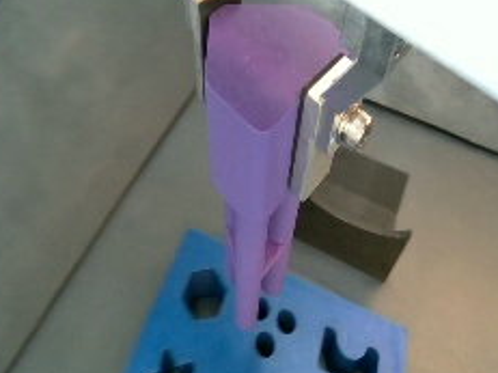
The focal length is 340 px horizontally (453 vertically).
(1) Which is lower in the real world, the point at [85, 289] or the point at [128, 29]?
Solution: point at [85, 289]
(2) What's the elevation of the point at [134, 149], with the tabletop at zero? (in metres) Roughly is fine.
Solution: 0.02
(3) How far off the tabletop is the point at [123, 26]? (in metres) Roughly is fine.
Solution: 0.10
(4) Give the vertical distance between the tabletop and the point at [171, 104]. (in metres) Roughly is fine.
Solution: 0.02
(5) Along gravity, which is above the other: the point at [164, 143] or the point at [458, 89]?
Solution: point at [458, 89]
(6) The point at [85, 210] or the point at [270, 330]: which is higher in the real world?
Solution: point at [270, 330]
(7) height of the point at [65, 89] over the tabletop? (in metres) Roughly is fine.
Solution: 0.09
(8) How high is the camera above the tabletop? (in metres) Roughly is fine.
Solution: 0.35
